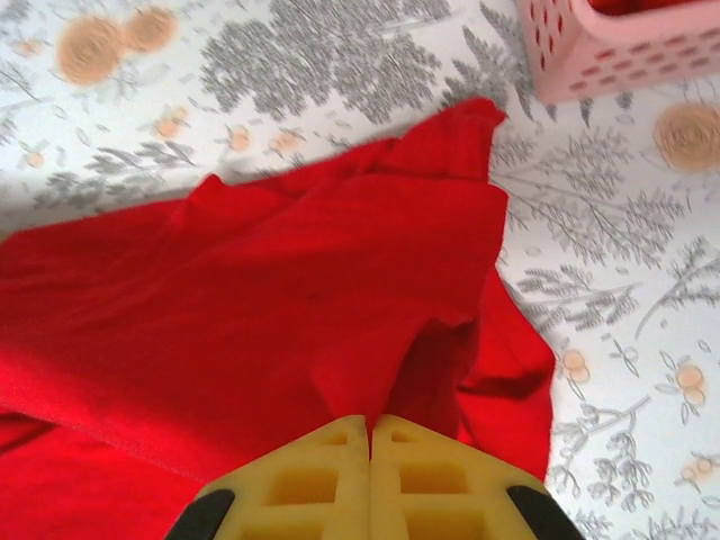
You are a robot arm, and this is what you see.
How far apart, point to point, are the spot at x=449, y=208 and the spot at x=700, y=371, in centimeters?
Approximately 15.3 centimeters
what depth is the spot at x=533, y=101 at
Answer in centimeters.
Approximately 24.7 centimeters
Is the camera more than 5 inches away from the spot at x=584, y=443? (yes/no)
Yes
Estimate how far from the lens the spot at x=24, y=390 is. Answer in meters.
Approximately 0.200 meters
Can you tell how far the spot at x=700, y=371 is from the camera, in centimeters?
Approximately 22.3 centimeters
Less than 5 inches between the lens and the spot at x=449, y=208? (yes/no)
No
